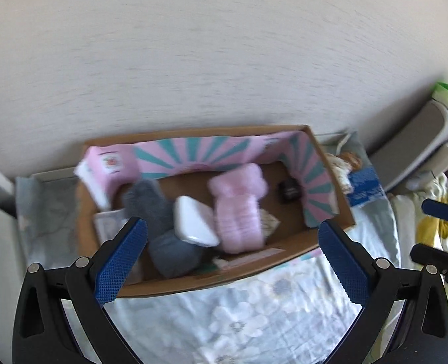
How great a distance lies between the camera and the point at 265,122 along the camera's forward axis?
309 mm

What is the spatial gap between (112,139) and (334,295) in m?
0.460

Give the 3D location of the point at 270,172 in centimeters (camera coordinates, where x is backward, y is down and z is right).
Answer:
(-37.0, -1.7, 8.6)

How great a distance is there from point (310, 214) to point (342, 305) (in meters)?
0.218

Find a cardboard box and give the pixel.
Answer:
(233, 277)

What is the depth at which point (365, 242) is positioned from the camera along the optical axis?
37.3cm

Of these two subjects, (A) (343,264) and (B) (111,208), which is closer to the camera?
(A) (343,264)

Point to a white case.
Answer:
(193, 224)

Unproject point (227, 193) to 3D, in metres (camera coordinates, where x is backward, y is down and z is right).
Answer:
(-0.291, 0.017, 0.005)

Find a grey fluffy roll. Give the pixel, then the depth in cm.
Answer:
[159,221], 23.4 cm

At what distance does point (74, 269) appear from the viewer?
0.193 feet

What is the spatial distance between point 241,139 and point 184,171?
0.102m

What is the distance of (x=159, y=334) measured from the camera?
238 millimetres

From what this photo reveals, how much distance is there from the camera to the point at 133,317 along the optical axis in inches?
9.46

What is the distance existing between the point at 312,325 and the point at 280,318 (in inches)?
2.80

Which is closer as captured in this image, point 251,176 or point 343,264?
point 343,264

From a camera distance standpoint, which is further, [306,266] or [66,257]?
[306,266]

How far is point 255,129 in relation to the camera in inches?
10.93

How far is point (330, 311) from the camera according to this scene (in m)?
0.297

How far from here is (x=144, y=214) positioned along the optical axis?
23.5 centimetres
